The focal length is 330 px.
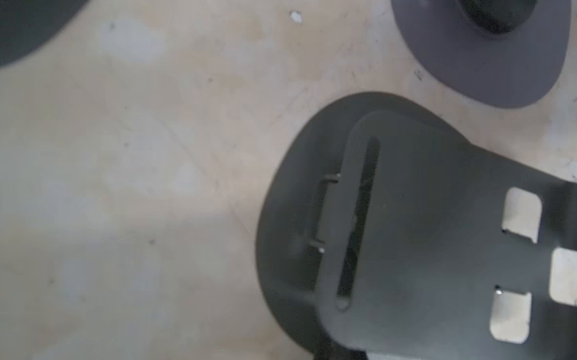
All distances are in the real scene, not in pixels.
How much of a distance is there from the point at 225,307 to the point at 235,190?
2.9 cm

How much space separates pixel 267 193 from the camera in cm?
9.4

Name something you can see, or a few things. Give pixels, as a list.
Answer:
- dark phone stand (407, 259)

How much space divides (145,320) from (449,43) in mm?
122

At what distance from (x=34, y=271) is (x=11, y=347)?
0.015 m

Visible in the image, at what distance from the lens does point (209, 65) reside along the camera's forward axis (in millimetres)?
94

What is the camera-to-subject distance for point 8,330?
0.274ft

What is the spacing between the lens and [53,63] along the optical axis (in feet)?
0.288

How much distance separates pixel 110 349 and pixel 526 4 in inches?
6.53

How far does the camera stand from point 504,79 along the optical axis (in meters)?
0.110

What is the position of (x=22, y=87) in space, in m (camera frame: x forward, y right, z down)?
(0.087, -0.063, -0.021)

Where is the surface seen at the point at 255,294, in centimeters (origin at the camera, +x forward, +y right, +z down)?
(9.3, -0.8, 2.9)

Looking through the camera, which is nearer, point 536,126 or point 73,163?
point 73,163

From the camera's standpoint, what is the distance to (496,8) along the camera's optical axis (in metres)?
0.107

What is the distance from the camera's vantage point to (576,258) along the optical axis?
0.112 meters

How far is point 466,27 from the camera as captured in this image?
0.357ft

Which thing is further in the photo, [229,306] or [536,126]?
[536,126]
